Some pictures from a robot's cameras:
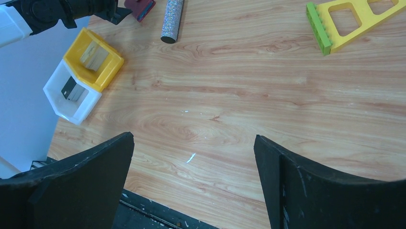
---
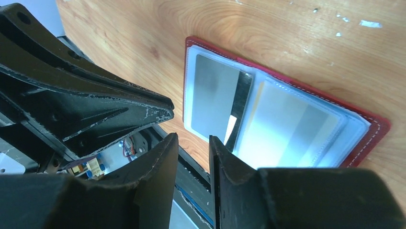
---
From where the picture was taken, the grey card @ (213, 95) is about 0.18 m away.
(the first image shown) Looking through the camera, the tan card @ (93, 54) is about 0.63 m away.
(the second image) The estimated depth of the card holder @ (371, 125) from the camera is 0.11 m.
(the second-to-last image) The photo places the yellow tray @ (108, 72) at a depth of 0.58 m.
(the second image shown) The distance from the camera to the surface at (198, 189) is 0.31 m.
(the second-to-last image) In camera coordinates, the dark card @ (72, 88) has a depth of 0.65 m.
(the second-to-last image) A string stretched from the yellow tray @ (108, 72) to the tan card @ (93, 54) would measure 0.11 m.
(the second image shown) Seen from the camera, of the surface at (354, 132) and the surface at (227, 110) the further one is the surface at (227, 110).
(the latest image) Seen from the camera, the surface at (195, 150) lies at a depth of 0.26 m.
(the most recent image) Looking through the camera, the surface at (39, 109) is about 0.13 m away.
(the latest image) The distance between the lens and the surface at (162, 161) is 0.09 m.
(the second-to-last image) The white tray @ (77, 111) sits 0.59 m from the camera.
